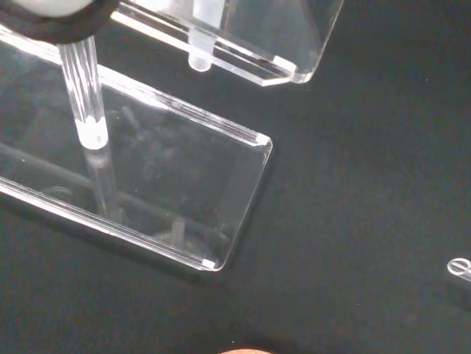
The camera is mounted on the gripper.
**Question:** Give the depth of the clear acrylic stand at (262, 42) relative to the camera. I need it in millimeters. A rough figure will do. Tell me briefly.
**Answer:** The range from the camera to the clear acrylic stand at (262, 42) is 150 millimetres.

